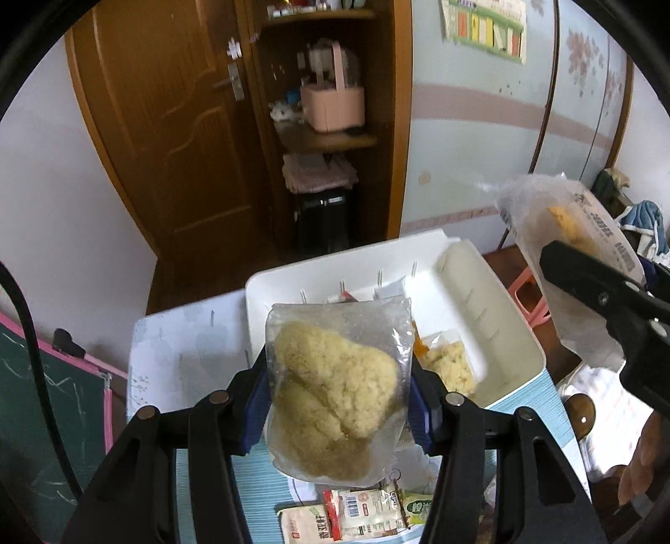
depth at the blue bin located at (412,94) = Not found.
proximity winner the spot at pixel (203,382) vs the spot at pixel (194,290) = The spot at pixel (203,382).
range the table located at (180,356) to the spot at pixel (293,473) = 35.1 centimetres.
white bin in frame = Yes.
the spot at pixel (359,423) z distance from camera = 8.2 centimetres.
